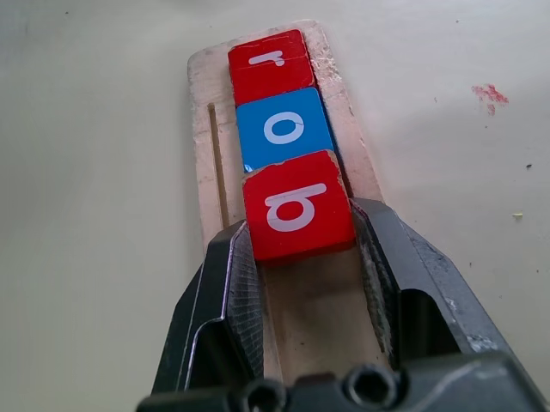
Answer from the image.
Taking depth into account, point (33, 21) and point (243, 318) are 0.216 metres apart.
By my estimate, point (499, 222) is 0.105 metres from the camera.
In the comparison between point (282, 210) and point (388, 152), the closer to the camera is point (282, 210).
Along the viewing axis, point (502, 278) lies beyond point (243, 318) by 0.027 metres.
